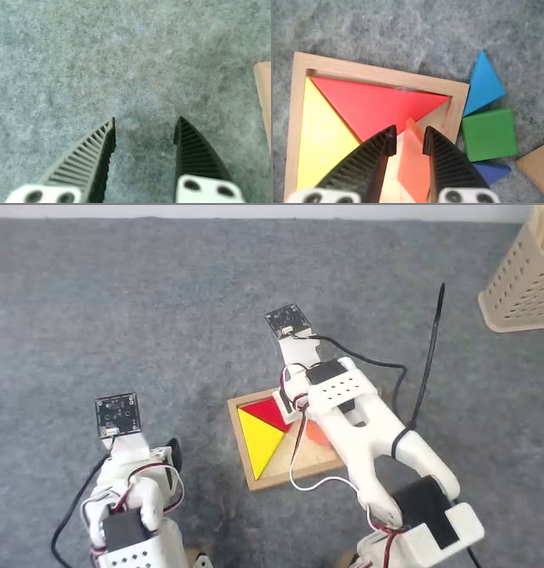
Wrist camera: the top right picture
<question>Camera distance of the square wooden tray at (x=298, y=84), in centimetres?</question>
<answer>13.6 cm</answer>
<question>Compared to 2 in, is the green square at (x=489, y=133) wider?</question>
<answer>Nope</answer>
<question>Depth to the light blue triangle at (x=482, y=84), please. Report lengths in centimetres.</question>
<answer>13.7 cm</answer>
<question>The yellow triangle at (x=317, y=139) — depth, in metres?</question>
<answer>0.142 m</answer>
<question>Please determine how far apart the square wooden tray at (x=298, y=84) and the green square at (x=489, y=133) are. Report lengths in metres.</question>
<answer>0.142 m</answer>
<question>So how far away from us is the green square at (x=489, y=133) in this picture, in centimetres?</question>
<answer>14.3 cm</answer>
